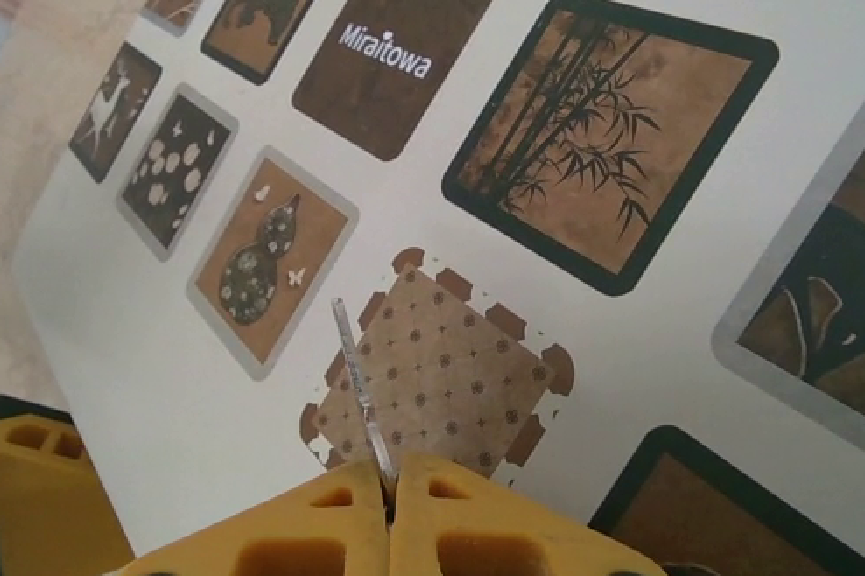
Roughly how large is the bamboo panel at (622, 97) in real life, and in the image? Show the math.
True size ≈ 3.8 cm
Edge pixels: (530, 248), (672, 16)
Size in the image = √((672 - 530)² + (248 - 16)²) = 272 px
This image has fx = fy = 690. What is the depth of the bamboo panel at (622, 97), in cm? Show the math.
Distance from the camera = focal length × true size / size in the image = 690 × 3.8 / 272 = 9.6 cm
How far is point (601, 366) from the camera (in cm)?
8.8
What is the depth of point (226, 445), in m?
0.132
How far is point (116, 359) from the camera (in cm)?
16.7
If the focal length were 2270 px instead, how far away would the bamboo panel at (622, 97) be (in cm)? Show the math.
Distance from the camera = focal length × true size / size in the image = 2270 × 3.8 / 272 = 31.7 cm
